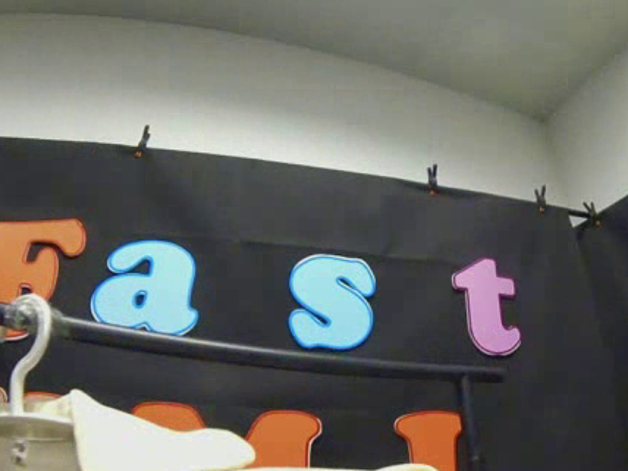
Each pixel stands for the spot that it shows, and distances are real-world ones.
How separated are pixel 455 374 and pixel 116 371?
75.2 centimetres

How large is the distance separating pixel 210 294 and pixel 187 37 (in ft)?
5.543

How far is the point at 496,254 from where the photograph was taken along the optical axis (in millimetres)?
1331

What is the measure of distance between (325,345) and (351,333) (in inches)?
2.94

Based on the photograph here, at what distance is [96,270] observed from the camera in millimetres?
1044

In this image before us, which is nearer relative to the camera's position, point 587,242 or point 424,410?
point 424,410

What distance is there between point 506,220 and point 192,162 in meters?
0.996

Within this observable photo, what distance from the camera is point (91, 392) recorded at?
877 mm

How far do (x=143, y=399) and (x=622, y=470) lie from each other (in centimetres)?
126.5

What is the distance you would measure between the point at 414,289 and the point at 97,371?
81.5 cm

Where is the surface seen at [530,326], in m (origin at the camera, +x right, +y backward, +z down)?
(0.607, -1.206, 0.291)

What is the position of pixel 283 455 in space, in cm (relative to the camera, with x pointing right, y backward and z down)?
(-8.5, -87.6, 50.6)

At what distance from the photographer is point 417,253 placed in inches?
50.05

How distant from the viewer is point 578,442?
0.991 m

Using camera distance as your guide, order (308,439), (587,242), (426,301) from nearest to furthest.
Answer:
(308,439), (426,301), (587,242)

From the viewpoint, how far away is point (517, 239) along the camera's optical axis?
139.0 centimetres

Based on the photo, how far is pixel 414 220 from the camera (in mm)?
1346

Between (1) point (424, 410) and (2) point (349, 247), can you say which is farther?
(2) point (349, 247)

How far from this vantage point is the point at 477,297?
122.3cm

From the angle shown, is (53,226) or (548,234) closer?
(53,226)

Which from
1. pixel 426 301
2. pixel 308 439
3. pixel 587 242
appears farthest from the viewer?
pixel 587 242

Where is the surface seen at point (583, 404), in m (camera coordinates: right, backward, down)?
(0.731, -1.070, 0.534)

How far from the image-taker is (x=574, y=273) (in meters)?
1.350
